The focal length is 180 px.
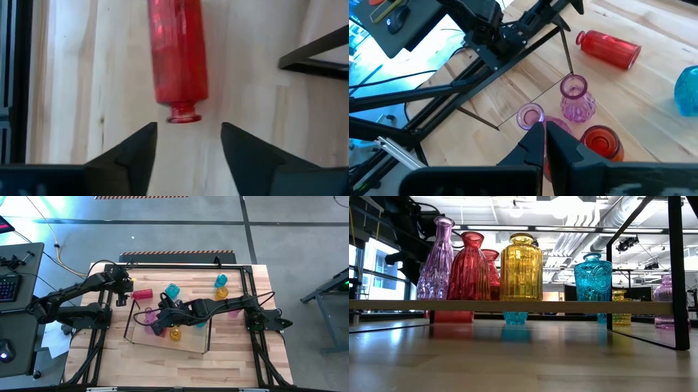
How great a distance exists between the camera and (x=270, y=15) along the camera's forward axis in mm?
180

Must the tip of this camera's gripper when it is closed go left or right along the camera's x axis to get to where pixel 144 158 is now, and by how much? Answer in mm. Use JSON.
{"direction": "left", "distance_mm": 23}

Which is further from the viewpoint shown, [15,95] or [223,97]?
[15,95]

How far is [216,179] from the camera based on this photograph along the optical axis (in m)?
0.193

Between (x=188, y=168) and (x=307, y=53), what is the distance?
0.155 meters

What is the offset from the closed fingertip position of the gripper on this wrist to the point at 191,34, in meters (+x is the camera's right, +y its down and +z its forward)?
(0.004, -0.076, 0.046)

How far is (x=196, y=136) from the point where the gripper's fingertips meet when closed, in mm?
90

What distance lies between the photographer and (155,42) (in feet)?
0.520

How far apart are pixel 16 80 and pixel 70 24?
100 mm

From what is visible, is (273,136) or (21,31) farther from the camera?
(21,31)

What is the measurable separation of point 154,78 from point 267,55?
4.67 inches

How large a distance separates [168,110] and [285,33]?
14.6 cm

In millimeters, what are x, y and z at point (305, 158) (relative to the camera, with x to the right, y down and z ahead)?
(131, 60, 176)

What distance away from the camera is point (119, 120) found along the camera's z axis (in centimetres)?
21.3

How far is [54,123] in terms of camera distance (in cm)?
22.9

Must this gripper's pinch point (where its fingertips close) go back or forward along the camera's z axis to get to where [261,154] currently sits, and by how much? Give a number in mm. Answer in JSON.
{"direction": "back", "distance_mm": 43}

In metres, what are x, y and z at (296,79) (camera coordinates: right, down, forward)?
(0.122, -0.020, 0.176)

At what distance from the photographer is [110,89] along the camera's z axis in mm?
214

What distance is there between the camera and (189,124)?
0.647 feet

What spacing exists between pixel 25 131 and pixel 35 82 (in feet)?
0.222

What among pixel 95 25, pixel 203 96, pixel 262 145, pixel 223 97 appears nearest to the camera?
pixel 262 145

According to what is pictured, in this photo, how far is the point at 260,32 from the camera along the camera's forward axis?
182 millimetres

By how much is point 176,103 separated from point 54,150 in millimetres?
187

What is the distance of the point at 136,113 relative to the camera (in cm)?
20.9

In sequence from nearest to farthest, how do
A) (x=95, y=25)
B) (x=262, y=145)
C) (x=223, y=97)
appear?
1. (x=262, y=145)
2. (x=223, y=97)
3. (x=95, y=25)

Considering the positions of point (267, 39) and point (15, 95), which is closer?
point (267, 39)

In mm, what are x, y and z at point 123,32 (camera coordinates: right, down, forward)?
(-63, -80, 210)
